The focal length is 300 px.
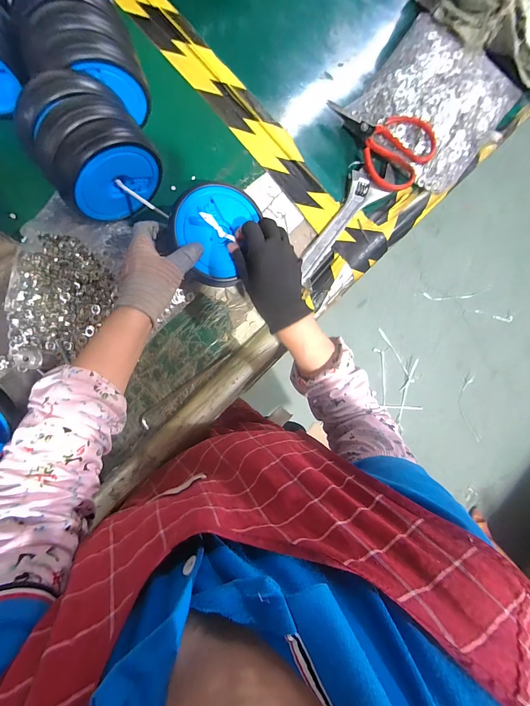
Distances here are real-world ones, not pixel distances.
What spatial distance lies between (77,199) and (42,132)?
0.230ft

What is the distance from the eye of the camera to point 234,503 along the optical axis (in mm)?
269

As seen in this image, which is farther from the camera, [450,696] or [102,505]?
[102,505]

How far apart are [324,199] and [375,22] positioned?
1.176 ft

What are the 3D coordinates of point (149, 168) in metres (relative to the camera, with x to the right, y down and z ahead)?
(-0.157, -0.251, 0.415)

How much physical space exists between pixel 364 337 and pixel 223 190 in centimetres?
99.0

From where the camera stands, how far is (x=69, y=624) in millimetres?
190

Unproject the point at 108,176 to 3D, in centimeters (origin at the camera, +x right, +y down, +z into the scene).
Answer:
(-19.5, -22.2, 38.3)

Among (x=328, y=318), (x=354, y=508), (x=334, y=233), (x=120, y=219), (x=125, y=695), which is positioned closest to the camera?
(x=125, y=695)

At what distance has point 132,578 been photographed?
0.21m

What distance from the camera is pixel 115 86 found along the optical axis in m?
0.39

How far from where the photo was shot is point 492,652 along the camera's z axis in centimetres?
15.2

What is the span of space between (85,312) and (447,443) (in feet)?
4.71

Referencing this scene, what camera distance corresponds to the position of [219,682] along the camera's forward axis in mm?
154

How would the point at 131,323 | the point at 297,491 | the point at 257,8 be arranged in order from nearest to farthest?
1. the point at 297,491
2. the point at 131,323
3. the point at 257,8

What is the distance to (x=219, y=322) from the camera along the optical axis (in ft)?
1.58

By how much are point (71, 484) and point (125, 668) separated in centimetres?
19.5

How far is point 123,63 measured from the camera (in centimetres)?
38.7

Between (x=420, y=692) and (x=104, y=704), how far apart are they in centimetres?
15.1

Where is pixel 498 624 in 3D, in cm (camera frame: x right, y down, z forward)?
(13.3, 15.4, 16.2)

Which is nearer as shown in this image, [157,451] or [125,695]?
[125,695]

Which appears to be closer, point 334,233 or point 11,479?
point 11,479

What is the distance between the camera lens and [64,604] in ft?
0.67
